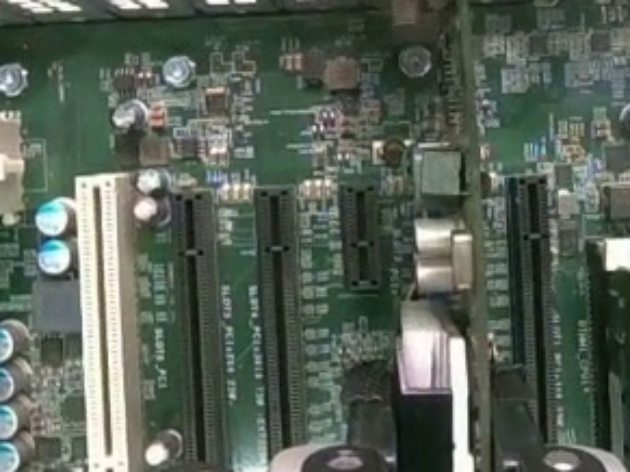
depth reading for point <280, 241> = 8 in
point <74, 187> z-depth = 9 in
the motherboard @ <243, 105> camera depth = 8 in
measured depth of point <572, 195> = 8 in
point <282, 139> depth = 8 in
